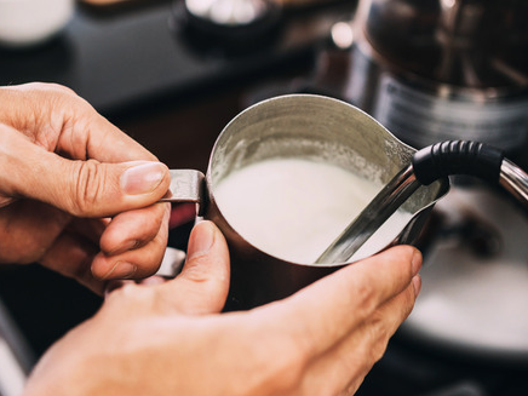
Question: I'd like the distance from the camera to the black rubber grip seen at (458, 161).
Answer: 428 mm

